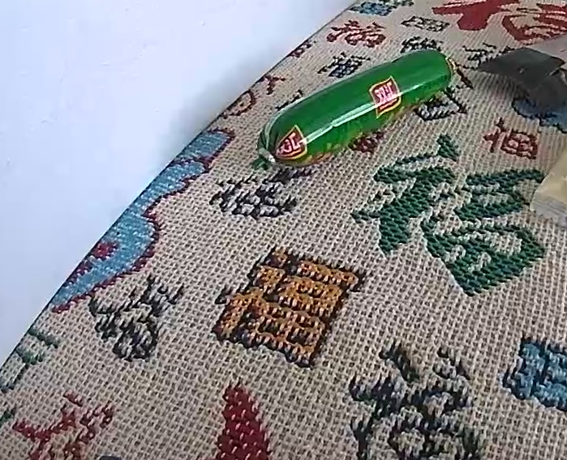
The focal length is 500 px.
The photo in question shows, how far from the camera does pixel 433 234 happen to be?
0.518 feet

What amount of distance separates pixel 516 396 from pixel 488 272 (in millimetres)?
43

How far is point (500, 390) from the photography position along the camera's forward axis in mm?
116

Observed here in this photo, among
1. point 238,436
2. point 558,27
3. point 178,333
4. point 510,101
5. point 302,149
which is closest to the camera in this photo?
point 238,436

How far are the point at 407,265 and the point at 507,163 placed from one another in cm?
6.9

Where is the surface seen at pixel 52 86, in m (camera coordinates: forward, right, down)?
(0.132, -0.068, -0.044)

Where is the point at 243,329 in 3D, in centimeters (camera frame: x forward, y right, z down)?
(14.0, -1.1, 2.8)

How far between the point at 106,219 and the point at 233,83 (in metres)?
0.086

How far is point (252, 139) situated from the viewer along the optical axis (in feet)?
0.668

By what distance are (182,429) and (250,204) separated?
8.3 centimetres

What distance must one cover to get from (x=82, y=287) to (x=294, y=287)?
7.2cm

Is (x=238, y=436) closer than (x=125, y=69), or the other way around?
(x=238, y=436)

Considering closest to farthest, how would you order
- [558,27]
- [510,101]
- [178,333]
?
[178,333] → [510,101] → [558,27]

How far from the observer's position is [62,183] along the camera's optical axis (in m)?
0.148

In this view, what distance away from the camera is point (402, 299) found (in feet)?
0.465

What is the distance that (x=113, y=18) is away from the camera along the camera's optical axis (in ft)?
0.470

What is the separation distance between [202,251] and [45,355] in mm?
61

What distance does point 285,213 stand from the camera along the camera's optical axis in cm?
17.1

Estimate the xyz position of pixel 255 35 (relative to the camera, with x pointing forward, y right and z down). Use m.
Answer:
(0.221, -0.015, -0.091)

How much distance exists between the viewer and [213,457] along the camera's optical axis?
0.373ft

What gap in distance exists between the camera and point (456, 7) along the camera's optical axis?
298mm

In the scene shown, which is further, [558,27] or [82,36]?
[558,27]

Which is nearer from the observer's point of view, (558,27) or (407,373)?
(407,373)
